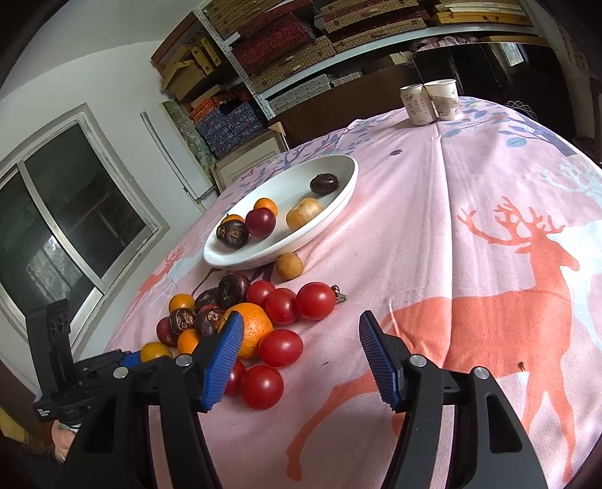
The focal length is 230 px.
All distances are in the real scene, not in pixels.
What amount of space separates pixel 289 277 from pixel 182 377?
165mm

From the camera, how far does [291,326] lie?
0.602 feet

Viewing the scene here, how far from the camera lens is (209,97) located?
1325 mm

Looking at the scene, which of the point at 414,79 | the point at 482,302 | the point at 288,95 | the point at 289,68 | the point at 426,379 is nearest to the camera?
the point at 426,379

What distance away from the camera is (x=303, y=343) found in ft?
0.536

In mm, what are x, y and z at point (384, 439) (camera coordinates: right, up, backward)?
(41, -91, -84)

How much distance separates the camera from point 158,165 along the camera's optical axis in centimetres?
126.8

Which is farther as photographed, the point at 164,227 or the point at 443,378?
the point at 164,227

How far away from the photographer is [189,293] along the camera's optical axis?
1.081ft

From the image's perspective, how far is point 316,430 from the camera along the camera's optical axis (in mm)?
105

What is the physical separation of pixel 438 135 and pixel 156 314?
579 millimetres

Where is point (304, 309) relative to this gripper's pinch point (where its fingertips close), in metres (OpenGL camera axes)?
(0.000, -0.002, -0.038)

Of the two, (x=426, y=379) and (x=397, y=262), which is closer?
(x=426, y=379)

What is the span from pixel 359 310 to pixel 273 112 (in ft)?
4.779

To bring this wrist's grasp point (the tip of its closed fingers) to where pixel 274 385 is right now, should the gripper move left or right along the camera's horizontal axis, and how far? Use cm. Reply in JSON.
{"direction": "left", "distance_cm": 1.9}

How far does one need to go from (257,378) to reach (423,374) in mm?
102

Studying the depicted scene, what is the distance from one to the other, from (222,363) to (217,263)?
7.86 inches

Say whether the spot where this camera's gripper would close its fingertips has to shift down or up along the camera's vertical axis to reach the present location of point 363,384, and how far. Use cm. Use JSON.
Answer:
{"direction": "down", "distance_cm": 3.8}

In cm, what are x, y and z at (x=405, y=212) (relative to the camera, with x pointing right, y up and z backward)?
(10.5, 4.5, -21.7)

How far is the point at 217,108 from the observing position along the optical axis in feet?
4.454

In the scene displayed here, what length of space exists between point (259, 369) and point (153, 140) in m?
1.723

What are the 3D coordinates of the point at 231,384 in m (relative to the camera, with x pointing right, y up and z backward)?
(-0.051, -0.092, -0.143)

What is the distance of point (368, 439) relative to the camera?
0.088 metres

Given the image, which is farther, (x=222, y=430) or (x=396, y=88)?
(x=396, y=88)

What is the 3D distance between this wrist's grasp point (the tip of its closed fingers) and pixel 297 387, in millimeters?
50

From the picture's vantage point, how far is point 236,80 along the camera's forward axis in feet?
4.858

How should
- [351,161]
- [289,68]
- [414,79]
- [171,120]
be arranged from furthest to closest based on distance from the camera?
[171,120]
[289,68]
[414,79]
[351,161]
